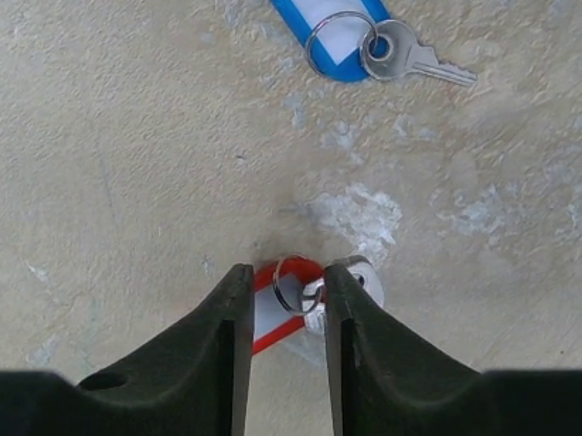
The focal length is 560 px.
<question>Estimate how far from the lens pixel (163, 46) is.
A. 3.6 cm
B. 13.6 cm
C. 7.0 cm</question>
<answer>B. 13.6 cm</answer>
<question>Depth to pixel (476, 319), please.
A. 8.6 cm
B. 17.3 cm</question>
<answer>B. 17.3 cm</answer>
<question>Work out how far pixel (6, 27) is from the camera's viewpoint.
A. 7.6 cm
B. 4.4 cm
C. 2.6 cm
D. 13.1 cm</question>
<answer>D. 13.1 cm</answer>
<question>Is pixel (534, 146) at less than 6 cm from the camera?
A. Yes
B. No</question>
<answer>B. No</answer>
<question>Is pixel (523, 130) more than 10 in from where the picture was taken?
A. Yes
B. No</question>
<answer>B. No</answer>
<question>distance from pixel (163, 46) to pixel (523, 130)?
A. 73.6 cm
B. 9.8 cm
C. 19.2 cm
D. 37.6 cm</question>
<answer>B. 9.8 cm</answer>
